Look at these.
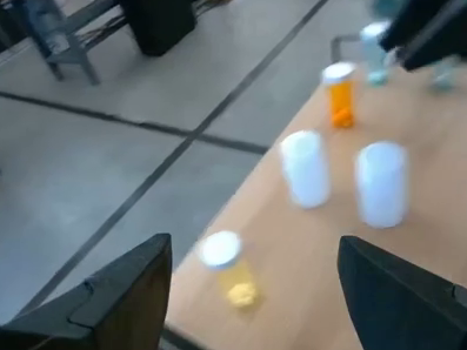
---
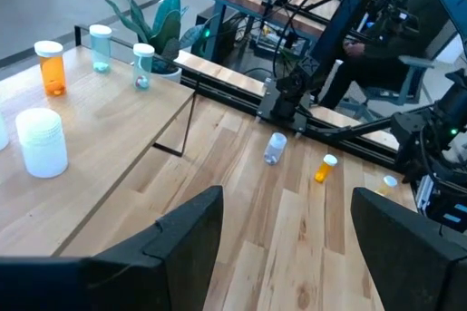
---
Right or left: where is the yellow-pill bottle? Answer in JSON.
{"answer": "left"}
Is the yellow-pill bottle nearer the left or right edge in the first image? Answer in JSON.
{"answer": "right"}
